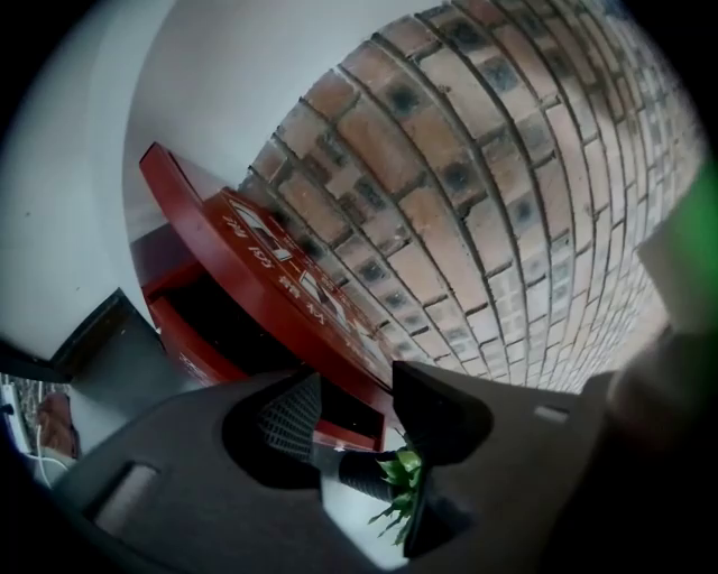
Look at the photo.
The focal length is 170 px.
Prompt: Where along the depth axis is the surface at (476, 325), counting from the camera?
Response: Around 30.3 cm.

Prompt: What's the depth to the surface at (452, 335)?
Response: I'd estimate 33.1 cm.

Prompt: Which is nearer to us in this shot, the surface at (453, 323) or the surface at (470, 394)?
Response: It's the surface at (470, 394).

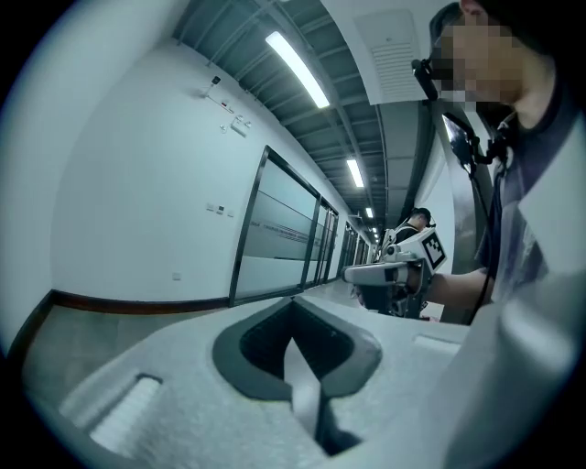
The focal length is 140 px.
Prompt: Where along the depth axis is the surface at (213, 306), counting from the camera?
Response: Around 151.6 cm.

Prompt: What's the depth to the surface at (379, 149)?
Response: I'd estimate 221.4 cm.

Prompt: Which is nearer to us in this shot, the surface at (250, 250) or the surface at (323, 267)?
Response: It's the surface at (250, 250).

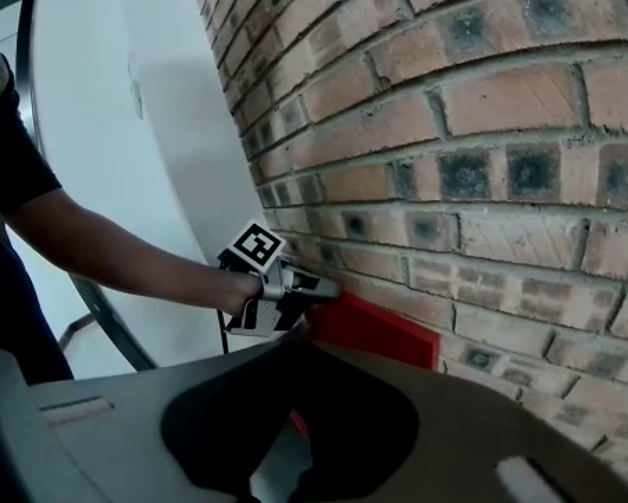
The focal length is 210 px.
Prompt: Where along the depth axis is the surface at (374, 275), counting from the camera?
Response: Around 32.9 cm.

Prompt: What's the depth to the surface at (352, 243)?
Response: I'd estimate 33.3 cm.

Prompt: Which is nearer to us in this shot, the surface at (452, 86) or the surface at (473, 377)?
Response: It's the surface at (452, 86).

